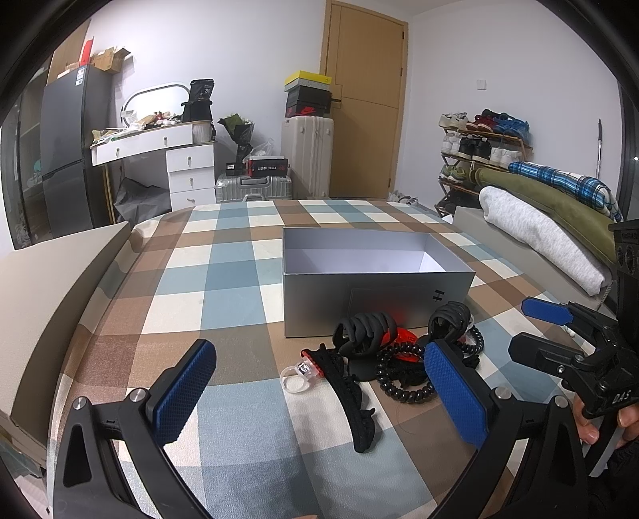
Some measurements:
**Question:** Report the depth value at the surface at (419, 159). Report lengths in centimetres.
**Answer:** Approximately 200.5cm.

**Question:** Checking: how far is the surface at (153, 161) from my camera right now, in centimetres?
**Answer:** Approximately 155.8cm.

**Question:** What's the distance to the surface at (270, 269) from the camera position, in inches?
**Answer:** Approximately 12.0in.

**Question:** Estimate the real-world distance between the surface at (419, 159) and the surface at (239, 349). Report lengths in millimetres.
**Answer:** Approximately 2361mm.

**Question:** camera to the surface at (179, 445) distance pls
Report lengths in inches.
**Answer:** Approximately 4.3in.

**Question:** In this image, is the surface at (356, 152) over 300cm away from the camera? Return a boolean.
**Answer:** False

